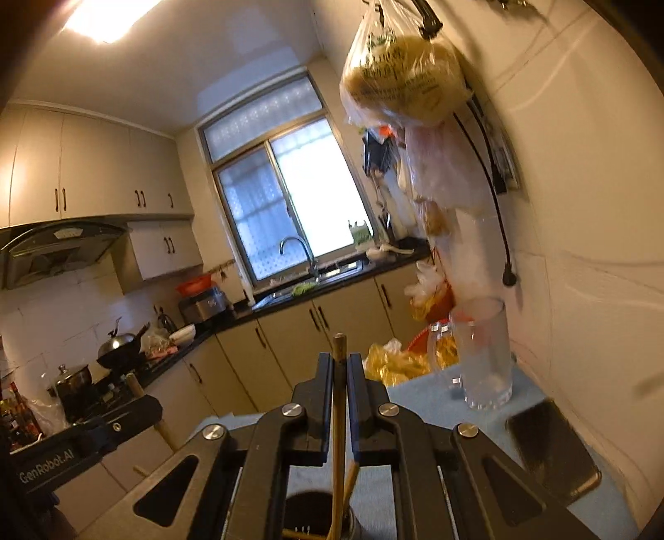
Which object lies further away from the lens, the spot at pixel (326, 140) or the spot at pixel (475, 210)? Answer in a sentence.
Between the spot at pixel (326, 140) and the spot at pixel (475, 210), the object deeper in the scene is the spot at pixel (326, 140).
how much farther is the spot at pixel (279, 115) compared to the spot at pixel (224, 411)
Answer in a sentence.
From the camera, the spot at pixel (279, 115) is more distant than the spot at pixel (224, 411) by 0.46 m.
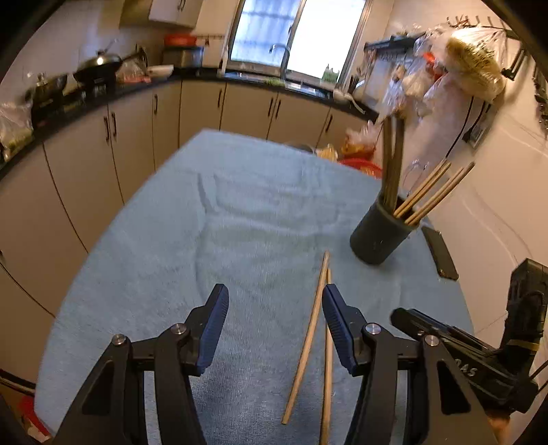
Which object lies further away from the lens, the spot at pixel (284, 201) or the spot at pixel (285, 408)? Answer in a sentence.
Between the spot at pixel (284, 201) and the spot at pixel (285, 408), the object deeper in the scene is the spot at pixel (284, 201).
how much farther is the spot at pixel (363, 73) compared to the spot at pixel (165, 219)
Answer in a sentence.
From the camera, the spot at pixel (363, 73) is more distant than the spot at pixel (165, 219) by 0.98 m.
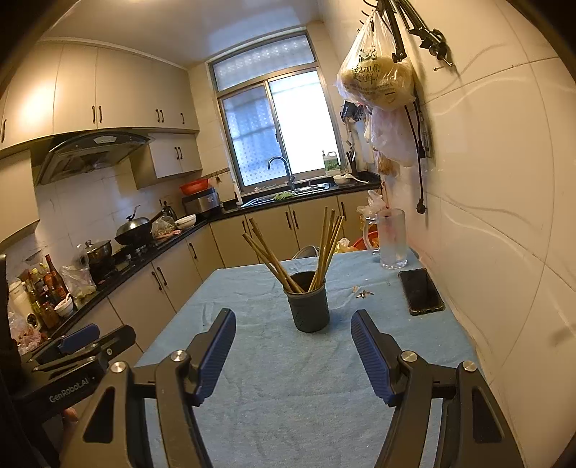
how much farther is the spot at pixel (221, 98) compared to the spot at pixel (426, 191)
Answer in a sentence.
From the camera, the spot at pixel (221, 98) is more distant than the spot at pixel (426, 191) by 1.26 m.
